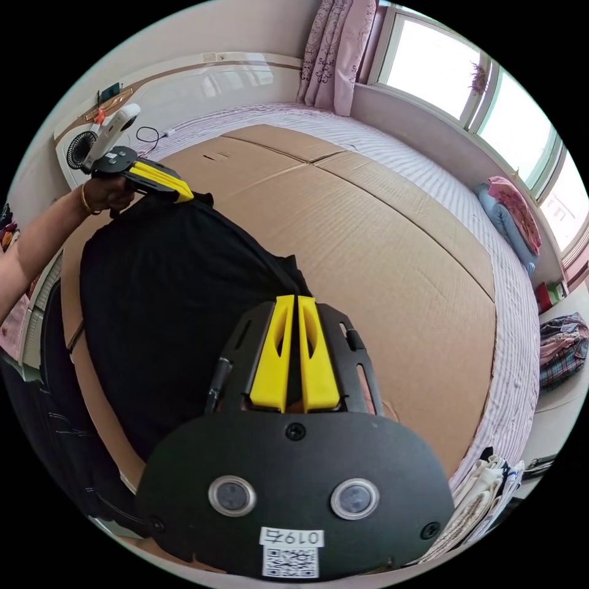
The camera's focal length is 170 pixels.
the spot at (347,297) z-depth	305 mm
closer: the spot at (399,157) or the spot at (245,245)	the spot at (245,245)
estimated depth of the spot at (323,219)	386 mm
